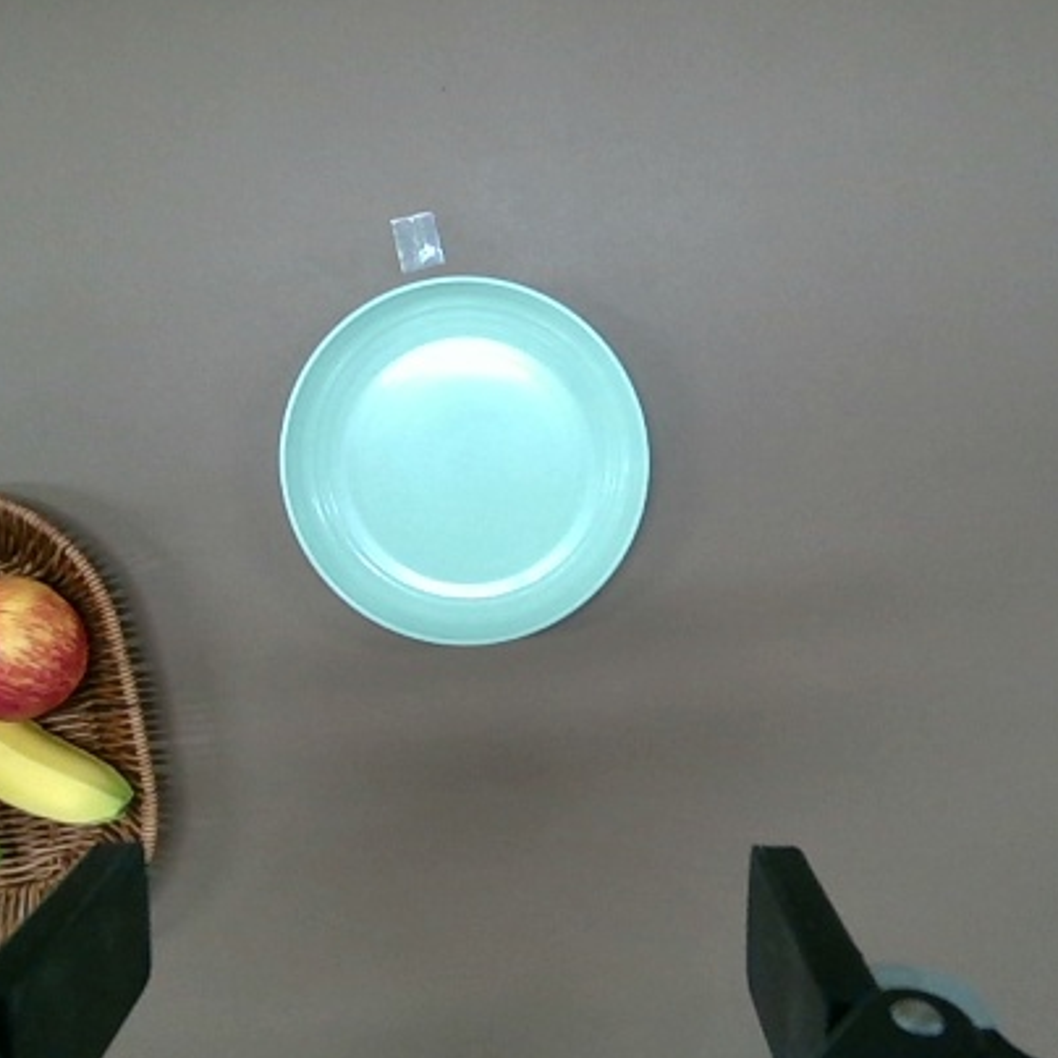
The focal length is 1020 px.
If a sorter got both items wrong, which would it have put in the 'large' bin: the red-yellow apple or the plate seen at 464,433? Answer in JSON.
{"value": "the red-yellow apple"}
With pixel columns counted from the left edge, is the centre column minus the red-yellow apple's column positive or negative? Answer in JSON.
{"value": "positive"}
